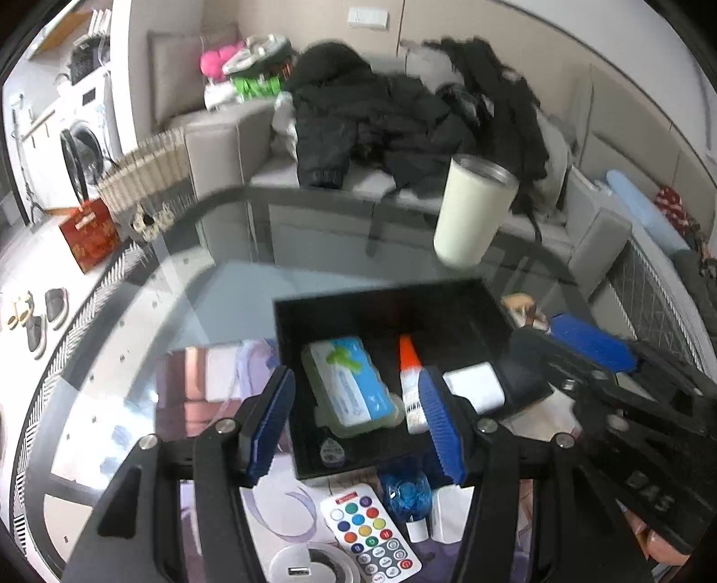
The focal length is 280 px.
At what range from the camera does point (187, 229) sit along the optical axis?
1.254 feet

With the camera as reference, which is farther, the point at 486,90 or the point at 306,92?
the point at 306,92

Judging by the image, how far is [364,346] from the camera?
236 mm

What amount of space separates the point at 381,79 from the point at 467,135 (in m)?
0.43

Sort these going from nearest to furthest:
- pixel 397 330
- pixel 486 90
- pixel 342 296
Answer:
pixel 342 296, pixel 397 330, pixel 486 90

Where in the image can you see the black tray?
[287, 343]

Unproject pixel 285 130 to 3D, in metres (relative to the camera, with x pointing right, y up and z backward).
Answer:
(-0.226, 0.507, -0.747)

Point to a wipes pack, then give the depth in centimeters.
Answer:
(348, 386), 19.6 centimeters

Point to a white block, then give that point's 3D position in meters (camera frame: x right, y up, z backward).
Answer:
(475, 383), at (0.094, -0.074, -0.202)

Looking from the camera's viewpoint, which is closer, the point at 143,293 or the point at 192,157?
the point at 143,293

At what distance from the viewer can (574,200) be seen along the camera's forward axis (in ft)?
2.19

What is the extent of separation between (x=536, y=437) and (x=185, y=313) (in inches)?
14.95

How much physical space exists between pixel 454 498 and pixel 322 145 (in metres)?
0.76

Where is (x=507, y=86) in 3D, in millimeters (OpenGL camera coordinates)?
(433, 603, -559)

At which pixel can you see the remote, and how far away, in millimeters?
(370,533), 137 millimeters

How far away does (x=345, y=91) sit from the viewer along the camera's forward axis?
748mm

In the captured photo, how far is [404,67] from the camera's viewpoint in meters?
0.79

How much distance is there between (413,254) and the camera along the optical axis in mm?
372

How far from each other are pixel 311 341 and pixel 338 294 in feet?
0.17

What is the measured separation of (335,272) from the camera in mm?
333

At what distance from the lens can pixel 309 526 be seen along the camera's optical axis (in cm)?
14.1

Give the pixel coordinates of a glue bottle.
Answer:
[411,383]
